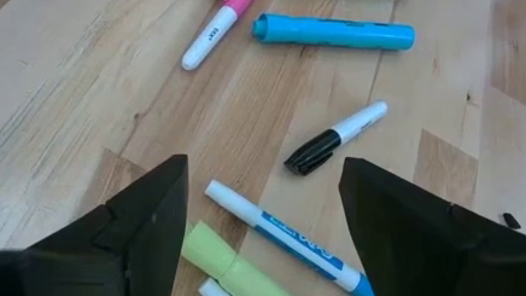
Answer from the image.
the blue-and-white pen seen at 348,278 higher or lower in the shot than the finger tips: lower
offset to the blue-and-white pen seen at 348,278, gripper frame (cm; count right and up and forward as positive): (4.8, -9.3, 5.8)
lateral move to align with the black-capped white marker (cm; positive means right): 3.6
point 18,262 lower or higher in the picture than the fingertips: lower
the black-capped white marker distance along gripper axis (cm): 10.3
